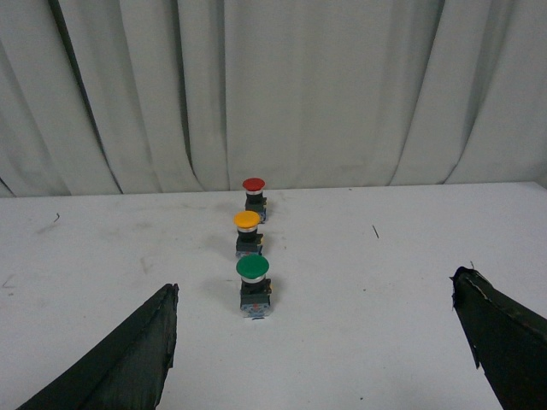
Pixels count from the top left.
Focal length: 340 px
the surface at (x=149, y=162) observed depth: 66.5 centimetres.
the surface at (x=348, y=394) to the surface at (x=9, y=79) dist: 70.4 centimetres.
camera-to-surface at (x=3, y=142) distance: 64.2 centimetres.
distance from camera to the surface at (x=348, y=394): 33.9 centimetres.
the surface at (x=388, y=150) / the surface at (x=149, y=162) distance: 46.6 centimetres.
